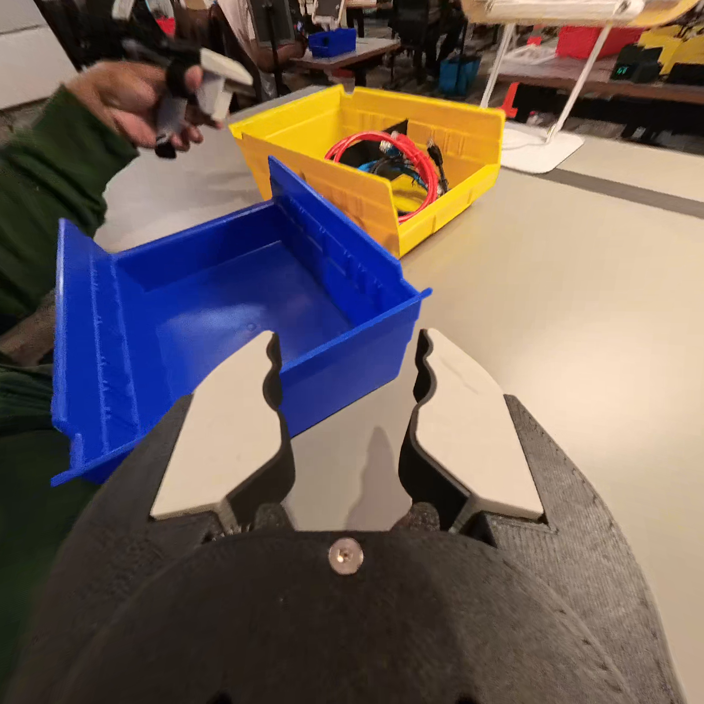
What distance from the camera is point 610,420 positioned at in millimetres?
228

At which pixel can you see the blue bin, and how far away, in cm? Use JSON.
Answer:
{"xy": [343, 358], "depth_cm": 18.8}

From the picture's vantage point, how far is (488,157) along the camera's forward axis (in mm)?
377

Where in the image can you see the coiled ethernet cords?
(396, 167)

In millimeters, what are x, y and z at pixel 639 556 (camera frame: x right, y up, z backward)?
(174, -123, -178)

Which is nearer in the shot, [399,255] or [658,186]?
[399,255]

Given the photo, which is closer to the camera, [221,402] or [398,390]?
[221,402]

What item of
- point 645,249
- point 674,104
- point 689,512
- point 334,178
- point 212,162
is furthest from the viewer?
point 674,104

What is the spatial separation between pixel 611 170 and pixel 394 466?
560mm

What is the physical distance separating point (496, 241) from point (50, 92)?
689.3 cm

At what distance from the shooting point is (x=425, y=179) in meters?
0.390

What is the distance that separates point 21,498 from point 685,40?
6.932 ft

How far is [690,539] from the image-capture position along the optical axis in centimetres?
18.1

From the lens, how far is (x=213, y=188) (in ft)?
1.700

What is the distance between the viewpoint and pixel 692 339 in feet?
0.868

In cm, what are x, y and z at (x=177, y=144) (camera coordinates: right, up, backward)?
(-23.5, 27.9, -39.8)

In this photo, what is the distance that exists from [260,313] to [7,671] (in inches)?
10.89

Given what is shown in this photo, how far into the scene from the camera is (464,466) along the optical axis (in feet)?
0.225

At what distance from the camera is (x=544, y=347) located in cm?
27.2
